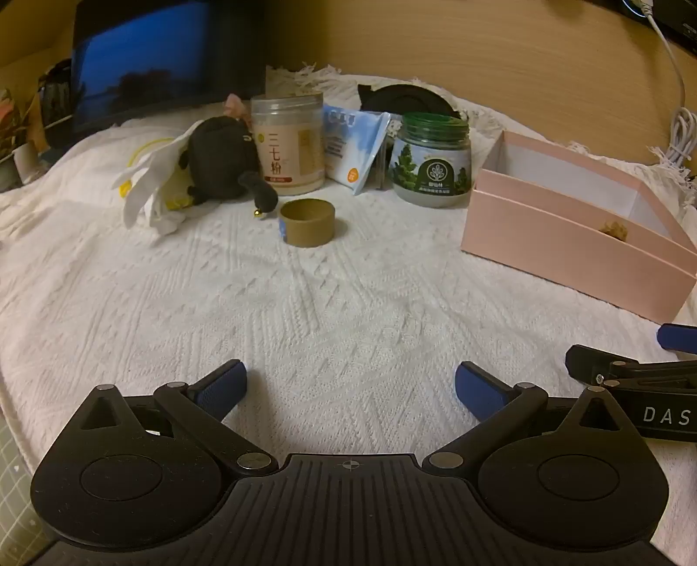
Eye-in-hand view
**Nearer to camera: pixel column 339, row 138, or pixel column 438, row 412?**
pixel column 438, row 412

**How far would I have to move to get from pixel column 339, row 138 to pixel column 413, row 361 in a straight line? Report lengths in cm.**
24.1 centimetres

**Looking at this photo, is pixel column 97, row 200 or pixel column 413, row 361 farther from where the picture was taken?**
pixel column 97, row 200

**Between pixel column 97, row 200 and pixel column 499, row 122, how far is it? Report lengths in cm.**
52.2 centimetres

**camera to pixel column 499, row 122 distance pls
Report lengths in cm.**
34.0 centimetres

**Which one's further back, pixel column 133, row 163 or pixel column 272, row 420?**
pixel column 133, row 163

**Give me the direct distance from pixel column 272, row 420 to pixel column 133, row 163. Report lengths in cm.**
36.3 centimetres

